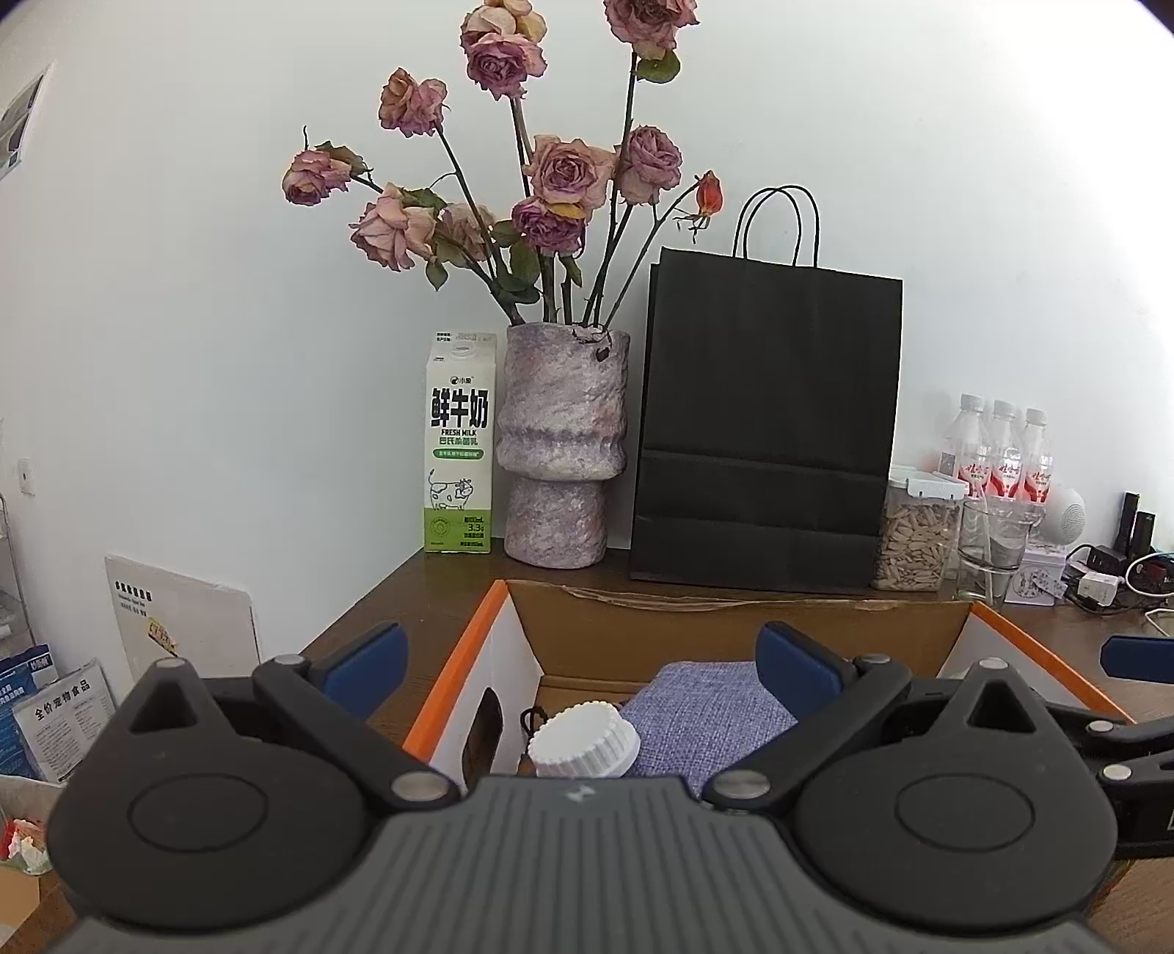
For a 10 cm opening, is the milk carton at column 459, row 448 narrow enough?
yes
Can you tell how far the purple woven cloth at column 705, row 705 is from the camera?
21 cm
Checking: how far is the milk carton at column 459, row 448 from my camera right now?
55 cm
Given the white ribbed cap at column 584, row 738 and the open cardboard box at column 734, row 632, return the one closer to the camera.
the white ribbed cap
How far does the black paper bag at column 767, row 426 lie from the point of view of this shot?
50 cm
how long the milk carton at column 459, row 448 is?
23 cm
